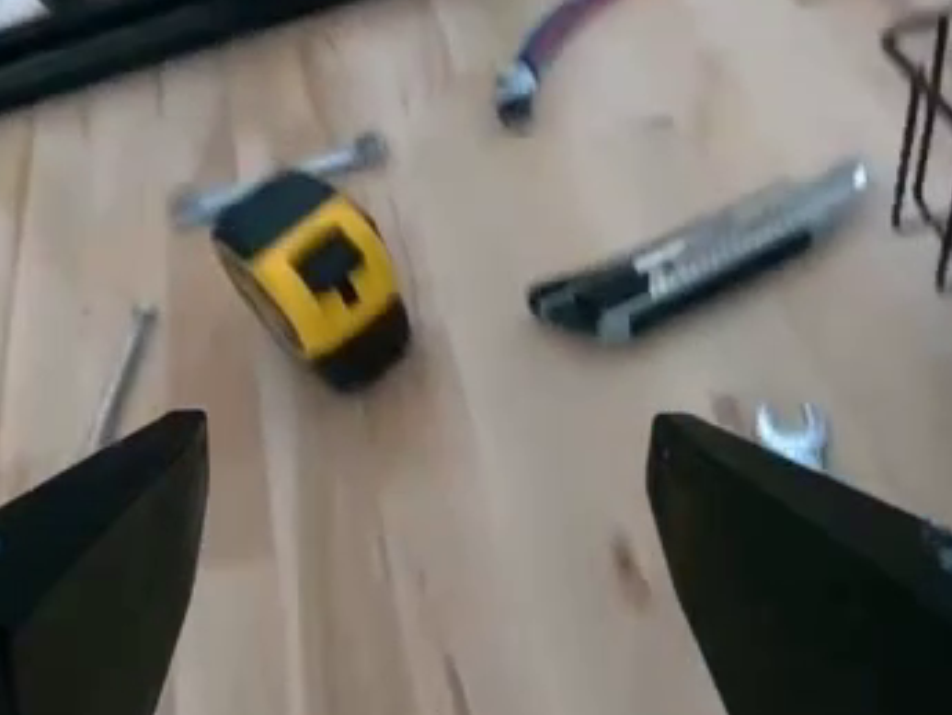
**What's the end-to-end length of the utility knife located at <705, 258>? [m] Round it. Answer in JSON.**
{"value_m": 0.15}

